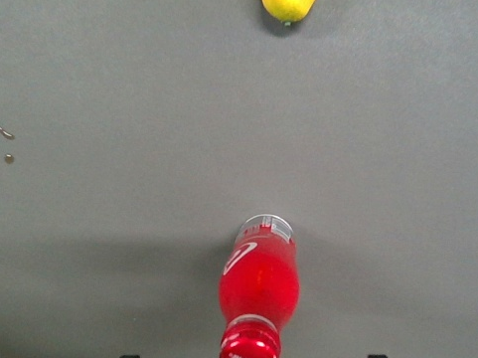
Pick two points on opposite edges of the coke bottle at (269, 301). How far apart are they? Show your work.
Real size ≈ 4.7 cm
Endpoints: (220, 301), (297, 301)
Size in the image = 297 - 220 = 77 px
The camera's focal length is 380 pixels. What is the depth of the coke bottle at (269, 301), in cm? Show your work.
Depth = focal length × real size / size in the image = 380 × 4.7 / 77 = 23.2 cm
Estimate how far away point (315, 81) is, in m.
0.313
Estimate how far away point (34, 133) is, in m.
0.325
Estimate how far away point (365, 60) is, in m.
0.309
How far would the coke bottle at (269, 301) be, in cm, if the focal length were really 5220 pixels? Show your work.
Depth = focal length × real size / size in the image = 5220 × 4.7 / 77 = 318.6 cm
